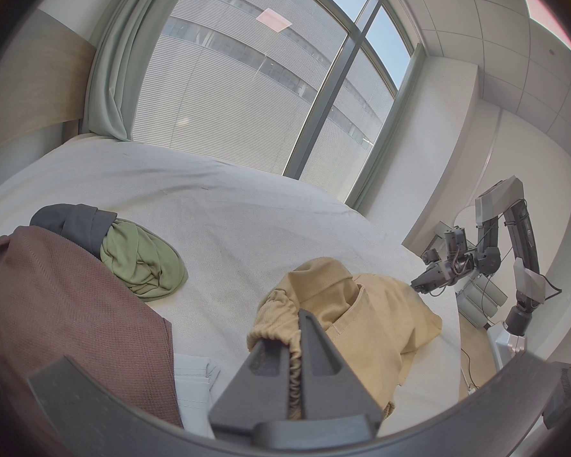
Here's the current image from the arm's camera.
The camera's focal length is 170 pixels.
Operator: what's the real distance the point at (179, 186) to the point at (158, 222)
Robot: Just about 19.7 cm.
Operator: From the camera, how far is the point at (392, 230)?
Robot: Roughly 180.7 cm.
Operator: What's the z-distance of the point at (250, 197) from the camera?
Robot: It's roughly 60.2 cm from the lens.
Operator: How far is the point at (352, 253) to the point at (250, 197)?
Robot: Best guess: 41.5 cm.
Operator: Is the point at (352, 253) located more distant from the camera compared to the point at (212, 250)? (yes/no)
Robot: Yes.
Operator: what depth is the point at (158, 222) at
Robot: About 28.2 cm from the camera.
